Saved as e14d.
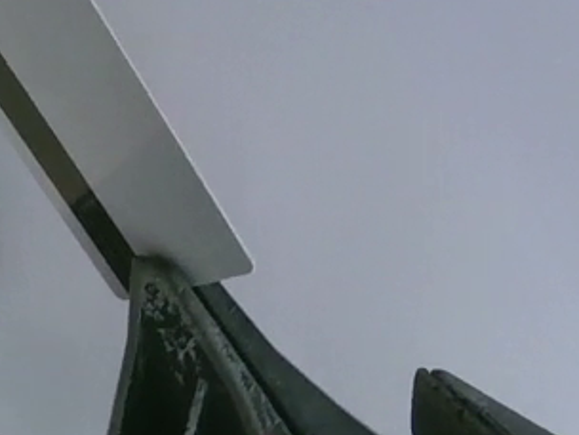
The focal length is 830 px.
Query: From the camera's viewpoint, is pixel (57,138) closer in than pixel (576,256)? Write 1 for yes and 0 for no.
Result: 1
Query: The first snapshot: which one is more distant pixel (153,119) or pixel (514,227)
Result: pixel (514,227)
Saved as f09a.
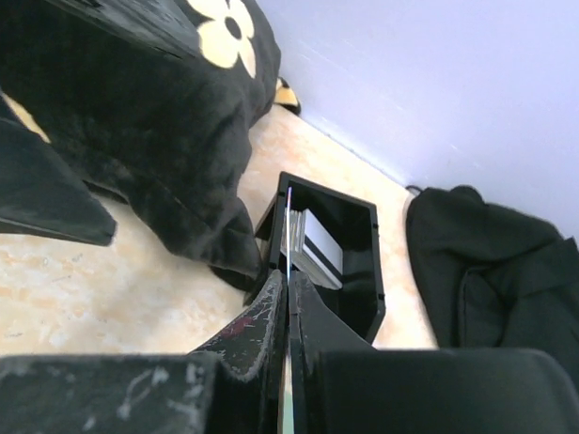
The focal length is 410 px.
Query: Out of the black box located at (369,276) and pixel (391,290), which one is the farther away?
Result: pixel (391,290)
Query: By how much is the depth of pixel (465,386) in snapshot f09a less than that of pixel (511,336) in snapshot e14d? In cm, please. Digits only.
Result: 73.2
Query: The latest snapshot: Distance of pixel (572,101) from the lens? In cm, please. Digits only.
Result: 51.0
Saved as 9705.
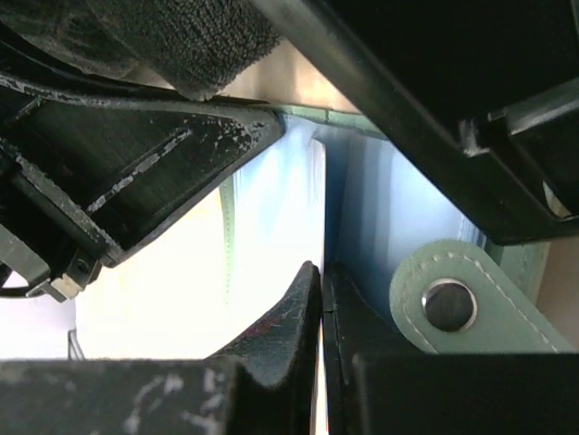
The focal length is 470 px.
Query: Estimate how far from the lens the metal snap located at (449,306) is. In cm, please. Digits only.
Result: 9.4
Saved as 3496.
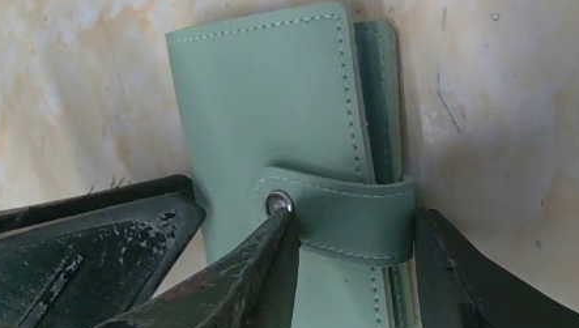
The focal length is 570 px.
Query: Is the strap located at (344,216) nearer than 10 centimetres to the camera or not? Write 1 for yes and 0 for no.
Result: 0
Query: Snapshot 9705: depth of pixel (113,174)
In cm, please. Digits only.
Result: 18.3
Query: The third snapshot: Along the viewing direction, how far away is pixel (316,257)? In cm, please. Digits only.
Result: 15.5
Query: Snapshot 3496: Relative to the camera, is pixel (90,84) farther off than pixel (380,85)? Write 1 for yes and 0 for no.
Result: 1
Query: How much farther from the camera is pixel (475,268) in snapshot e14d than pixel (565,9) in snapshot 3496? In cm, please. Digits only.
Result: 63.7
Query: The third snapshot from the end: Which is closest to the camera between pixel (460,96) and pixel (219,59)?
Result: pixel (219,59)
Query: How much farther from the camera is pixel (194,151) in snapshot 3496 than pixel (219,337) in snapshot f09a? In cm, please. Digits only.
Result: 10.3
